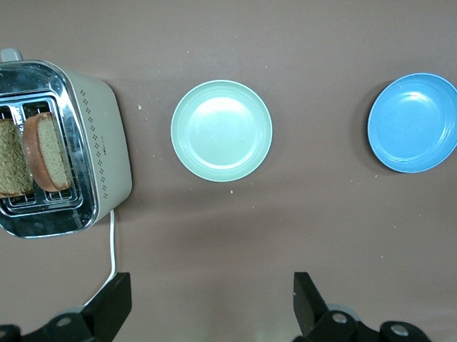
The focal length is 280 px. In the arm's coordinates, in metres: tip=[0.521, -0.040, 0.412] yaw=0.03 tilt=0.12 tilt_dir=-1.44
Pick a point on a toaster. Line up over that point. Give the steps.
Toaster: pixel (36, 87)
Going straight down, the gripper lands at: (223, 162)
Offset right in the image ~ -0.243 m
Offset up in the image ~ 0.137 m
Image right, in the arm's axes = (cos(yaw), sin(yaw)) = (cos(0.03), sin(0.03)) = (1.000, 0.030)
Image up, in the arm's axes = (-sin(yaw), cos(yaw)) = (-0.030, 1.000)
Move = offset right * image right + offset up * image up = -0.243 * (1.000, 0.030) + 0.137 * (-0.030, 1.000) = (-0.247, 0.130) m
Goal = tip + move = (0.521, -0.040) + (-0.247, 0.130) = (0.274, 0.090) m
Length of the move = sqrt((-0.247)**2 + 0.130**2) = 0.279 m
Lined up to begin with (within 0.02 m)? 0.279 >= 0.02, so no
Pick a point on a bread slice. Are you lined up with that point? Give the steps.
Bread slice: pixel (43, 149)
Going straight down, the gripper lands at: (223, 162)
Offset right in the image ~ -0.221 m
Offset up in the image ~ 0.059 m
Image right, in the arm's axes = (cos(yaw), sin(yaw)) = (cos(0.03), sin(0.03)) = (1.000, 0.030)
Image up, in the arm's axes = (-sin(yaw), cos(yaw)) = (-0.030, 1.000)
Move = offset right * image right + offset up * image up = -0.221 * (1.000, 0.030) + 0.059 * (-0.030, 1.000) = (-0.223, 0.052) m
Goal = tip + move = (0.521, -0.040) + (-0.223, 0.052) = (0.298, 0.012) m
Length of the move = sqrt((-0.223)**2 + 0.052**2) = 0.229 m
Lined up (within 0.02 m)? 0.229 >= 0.02, so no
